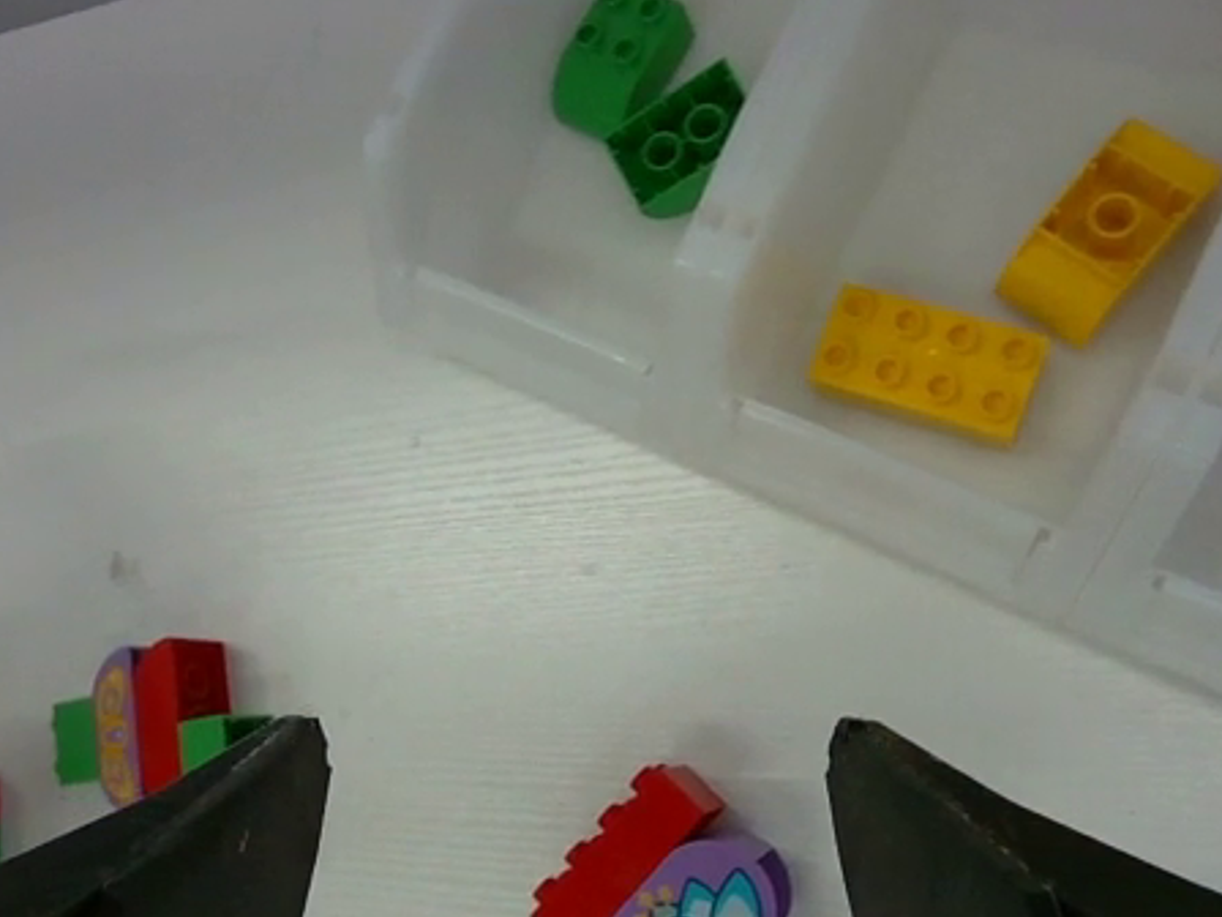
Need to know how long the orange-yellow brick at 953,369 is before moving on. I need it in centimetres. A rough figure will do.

Looks like 6 centimetres.

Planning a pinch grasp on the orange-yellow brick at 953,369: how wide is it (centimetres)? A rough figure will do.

About 3 centimetres across.

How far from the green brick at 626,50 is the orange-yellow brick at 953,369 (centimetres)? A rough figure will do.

I get 16 centimetres.

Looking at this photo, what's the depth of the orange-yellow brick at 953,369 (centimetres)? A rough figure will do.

Its depth is about 32 centimetres.

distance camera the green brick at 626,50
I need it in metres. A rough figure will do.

The camera is 0.36 metres from the green brick at 626,50.

